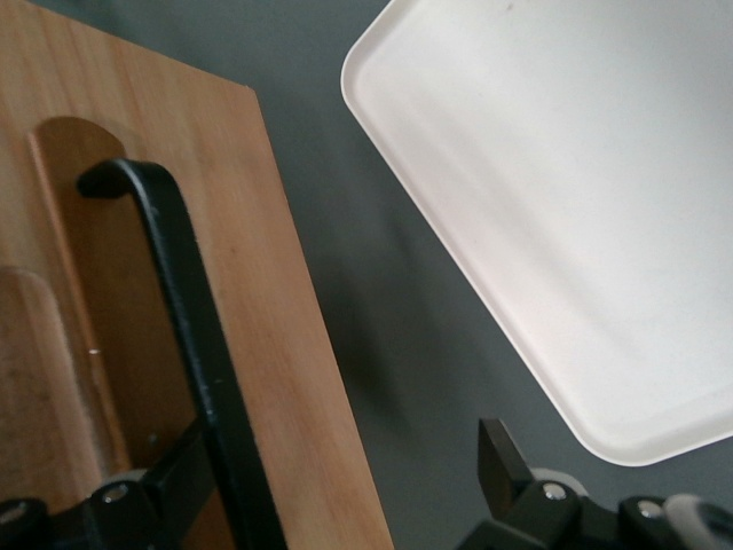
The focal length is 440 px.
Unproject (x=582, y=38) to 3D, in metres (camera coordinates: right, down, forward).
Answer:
(0.141, -0.159, 0.293)

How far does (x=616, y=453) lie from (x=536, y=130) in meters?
0.24

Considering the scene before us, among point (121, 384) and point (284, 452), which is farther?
point (284, 452)

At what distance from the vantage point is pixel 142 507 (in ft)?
0.30

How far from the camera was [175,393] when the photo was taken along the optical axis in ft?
0.47

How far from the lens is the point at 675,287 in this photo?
28.5 cm

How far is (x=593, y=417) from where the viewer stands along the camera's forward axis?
1.042 feet

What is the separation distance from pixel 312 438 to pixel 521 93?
27.1 cm

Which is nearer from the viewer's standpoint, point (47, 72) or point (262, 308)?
point (47, 72)

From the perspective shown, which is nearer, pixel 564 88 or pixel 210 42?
pixel 564 88

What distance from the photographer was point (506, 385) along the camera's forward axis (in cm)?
34.5

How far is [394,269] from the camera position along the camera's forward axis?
14.97 inches

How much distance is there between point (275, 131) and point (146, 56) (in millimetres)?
250

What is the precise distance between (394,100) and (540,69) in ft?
0.37

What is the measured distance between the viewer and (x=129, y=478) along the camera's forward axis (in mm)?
104

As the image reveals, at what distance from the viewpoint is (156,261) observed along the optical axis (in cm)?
12.1

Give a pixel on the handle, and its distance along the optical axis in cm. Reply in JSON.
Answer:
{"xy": [184, 298], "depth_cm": 12.1}

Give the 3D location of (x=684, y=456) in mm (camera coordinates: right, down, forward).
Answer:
(210, 122, 294)
